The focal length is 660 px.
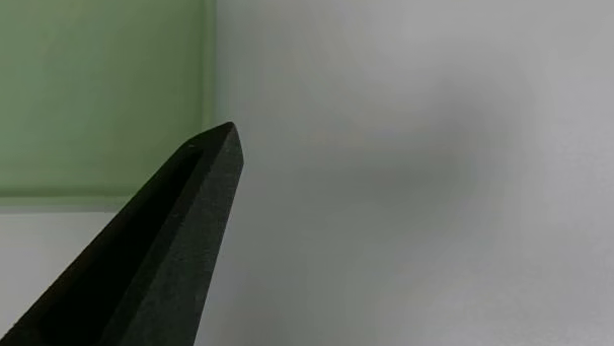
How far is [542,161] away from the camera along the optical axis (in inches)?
10.20

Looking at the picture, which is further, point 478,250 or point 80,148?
point 80,148

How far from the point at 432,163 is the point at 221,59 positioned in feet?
0.325

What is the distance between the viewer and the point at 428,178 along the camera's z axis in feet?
0.878

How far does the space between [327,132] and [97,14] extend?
11.0 cm

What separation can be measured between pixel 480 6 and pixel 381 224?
0.101 meters

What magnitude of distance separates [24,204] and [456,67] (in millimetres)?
188

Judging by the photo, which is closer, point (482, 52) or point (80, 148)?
point (482, 52)

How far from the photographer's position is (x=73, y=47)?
0.300 m

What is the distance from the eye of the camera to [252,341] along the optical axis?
27.5 centimetres

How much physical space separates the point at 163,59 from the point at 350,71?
7.8 centimetres

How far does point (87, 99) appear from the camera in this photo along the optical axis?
297mm

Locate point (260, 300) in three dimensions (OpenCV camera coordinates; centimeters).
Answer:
(-1.7, 5.2, 27.6)

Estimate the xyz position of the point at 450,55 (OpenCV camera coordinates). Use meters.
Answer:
(0.060, -0.049, 0.271)

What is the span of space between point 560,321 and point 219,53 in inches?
7.10

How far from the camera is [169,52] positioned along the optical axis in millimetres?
292

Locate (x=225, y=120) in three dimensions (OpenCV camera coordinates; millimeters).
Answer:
(-32, -22, 286)

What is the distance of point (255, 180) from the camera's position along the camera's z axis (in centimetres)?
28.1

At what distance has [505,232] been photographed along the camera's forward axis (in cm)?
25.9

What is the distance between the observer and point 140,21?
0.970 feet

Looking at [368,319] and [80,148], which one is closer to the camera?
[368,319]
